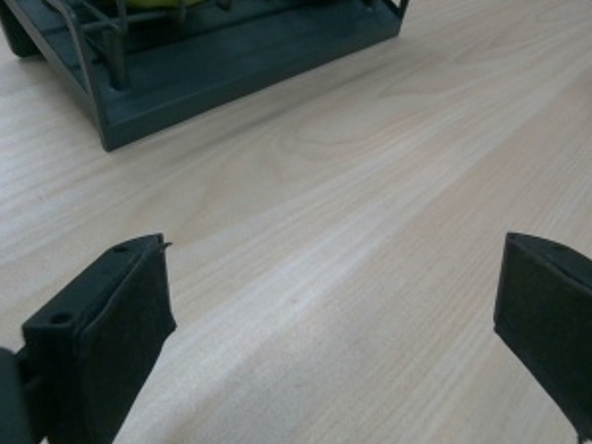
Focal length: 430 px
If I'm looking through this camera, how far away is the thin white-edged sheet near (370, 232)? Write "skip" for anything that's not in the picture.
skip
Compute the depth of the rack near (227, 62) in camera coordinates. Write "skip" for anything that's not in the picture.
approximately 8.8 in
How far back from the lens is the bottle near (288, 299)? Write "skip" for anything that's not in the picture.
skip
